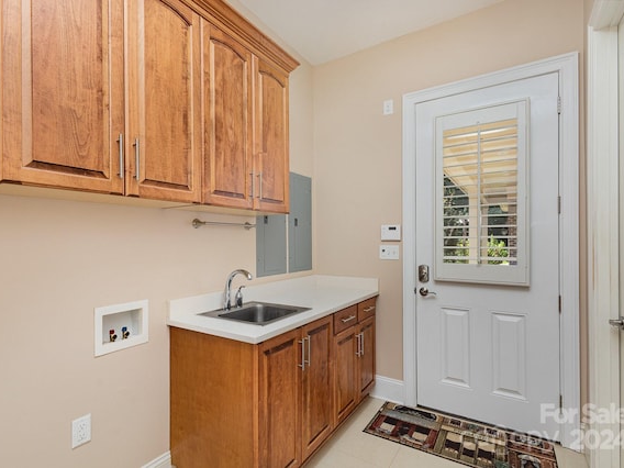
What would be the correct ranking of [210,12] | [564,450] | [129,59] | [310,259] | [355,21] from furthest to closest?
[310,259]
[355,21]
[564,450]
[210,12]
[129,59]

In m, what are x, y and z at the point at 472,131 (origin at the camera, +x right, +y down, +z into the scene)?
(1.10, -0.71, 2.39)

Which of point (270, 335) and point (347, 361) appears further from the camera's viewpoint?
point (347, 361)

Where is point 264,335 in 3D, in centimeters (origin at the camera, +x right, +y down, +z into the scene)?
(-21, 45, 151)

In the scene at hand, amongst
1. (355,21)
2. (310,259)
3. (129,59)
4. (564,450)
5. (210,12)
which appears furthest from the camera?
(310,259)

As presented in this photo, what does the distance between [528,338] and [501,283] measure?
0.37 metres

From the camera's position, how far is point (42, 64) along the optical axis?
42.0 inches

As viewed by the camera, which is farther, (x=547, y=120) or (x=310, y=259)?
(x=310, y=259)

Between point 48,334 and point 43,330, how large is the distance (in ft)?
0.10

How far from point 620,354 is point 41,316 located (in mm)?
2560

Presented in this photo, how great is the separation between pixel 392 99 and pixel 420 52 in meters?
0.38

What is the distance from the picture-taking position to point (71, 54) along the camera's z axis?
3.74 ft

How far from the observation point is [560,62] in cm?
213

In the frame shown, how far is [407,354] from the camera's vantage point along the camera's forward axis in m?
2.62

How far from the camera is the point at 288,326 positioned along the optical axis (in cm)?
168

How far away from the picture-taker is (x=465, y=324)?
2.43 metres

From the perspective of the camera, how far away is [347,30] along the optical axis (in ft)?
8.53

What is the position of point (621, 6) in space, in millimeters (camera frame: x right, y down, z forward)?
(1378, -1018, 1568)

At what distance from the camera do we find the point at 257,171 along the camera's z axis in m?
1.96

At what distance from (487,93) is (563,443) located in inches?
89.1

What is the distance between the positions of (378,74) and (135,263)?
2307mm

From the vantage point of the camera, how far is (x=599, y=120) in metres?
1.74

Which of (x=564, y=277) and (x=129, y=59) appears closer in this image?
(x=129, y=59)
